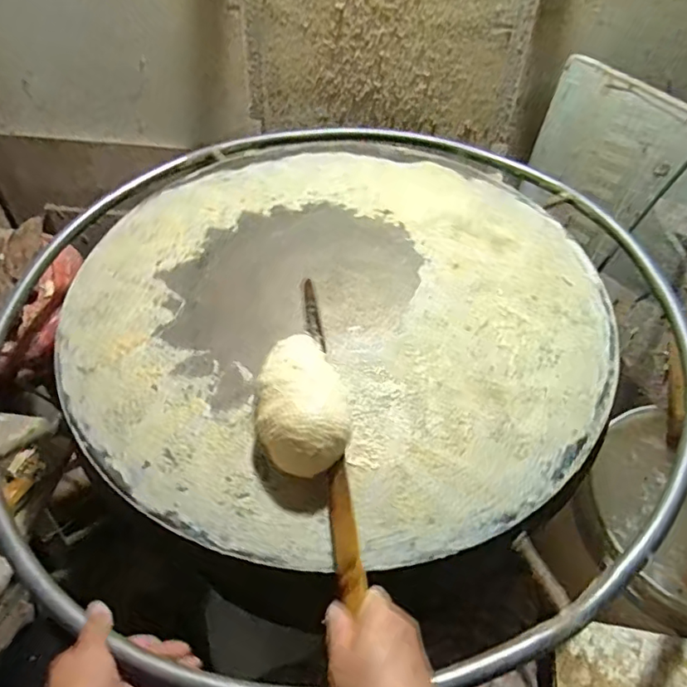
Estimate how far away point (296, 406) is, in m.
0.491
